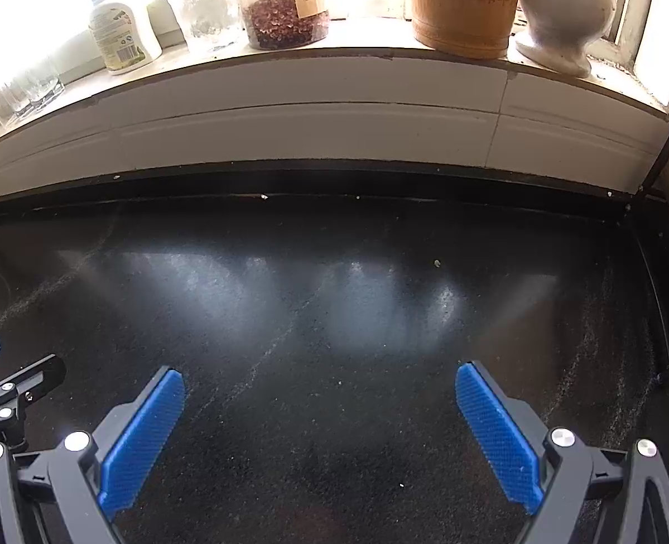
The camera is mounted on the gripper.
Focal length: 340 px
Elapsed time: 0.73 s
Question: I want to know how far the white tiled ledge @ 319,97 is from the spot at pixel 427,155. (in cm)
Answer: 13.0 cm

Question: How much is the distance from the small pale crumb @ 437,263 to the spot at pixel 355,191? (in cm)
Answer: 12.5 cm

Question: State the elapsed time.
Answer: 0.73 s

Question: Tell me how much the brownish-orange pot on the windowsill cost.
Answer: The photo can't tell me what the pot cost.

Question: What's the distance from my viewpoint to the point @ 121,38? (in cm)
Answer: 26.0 cm

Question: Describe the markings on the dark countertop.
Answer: It has pale, vein-like streaks and fine light specks.

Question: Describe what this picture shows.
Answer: A gripper with two blue-padded fingers is held over a dark, shiny countertop, with a bottle, glassware, a jar and pots on a bright windowsill behind it.

